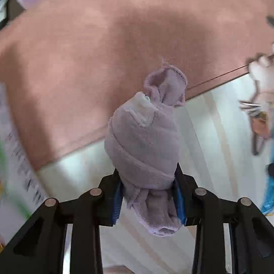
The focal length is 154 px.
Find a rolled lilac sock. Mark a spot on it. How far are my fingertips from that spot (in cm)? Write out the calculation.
Where the fingertips would meet: at (145, 161), depth ~ 13.1 cm
Rolled lilac sock: at (145, 137), depth ~ 9.1 cm
Forward = object depth - fingertip depth = 9.1 - 13.1 = -4.0 cm
Right of the fingertips ~ 0.0 cm
Down from the fingertips ~ -2.5 cm
Distance = sqrt(forward**2 + right**2 + down**2) = sqrt((-4.0)**2 + 0.0**2 + (-2.5)**2) = 4.7 cm
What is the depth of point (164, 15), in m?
0.158
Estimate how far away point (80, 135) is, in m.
0.163
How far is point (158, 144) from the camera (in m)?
0.092
